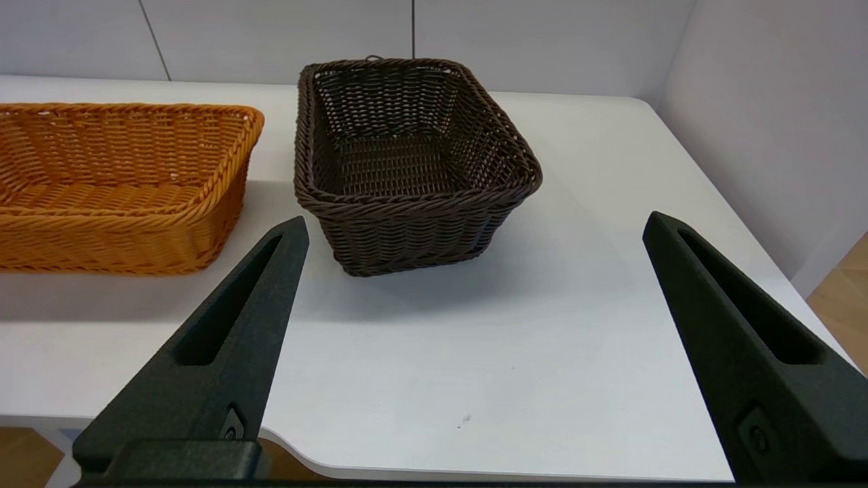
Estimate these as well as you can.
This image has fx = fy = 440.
**Question:** I'm curious how wide the dark basket @ <407, 159> is.
**Answer:** 19.8 cm.

**Question:** If I drew a straight line from the orange basket @ <122, 183> to the dark basket @ <407, 159>, how long would it be?
**Answer:** 31.8 cm.

**Question:** For this image, determine the depth of the dark basket @ <407, 159>.
**Answer:** 53.8 cm.

